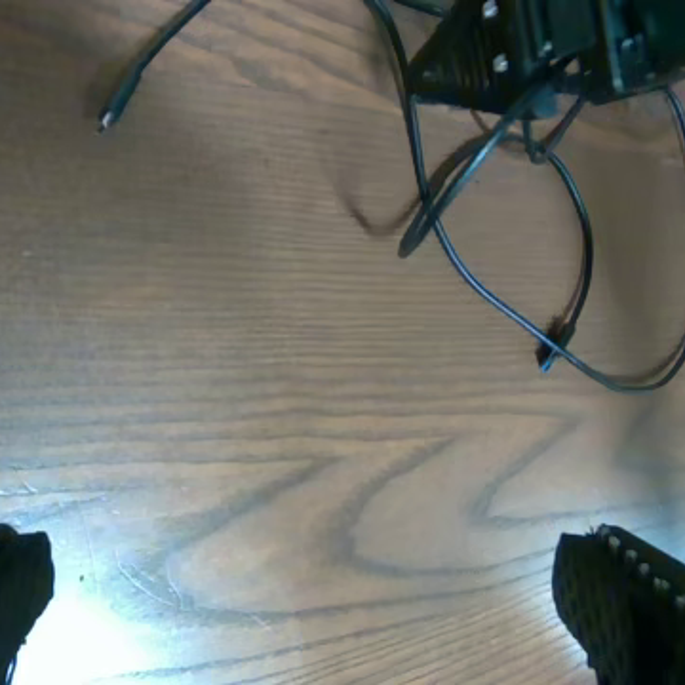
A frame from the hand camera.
Distance from the fingertips to the small plug @ <562, 330>: 35.4 cm.
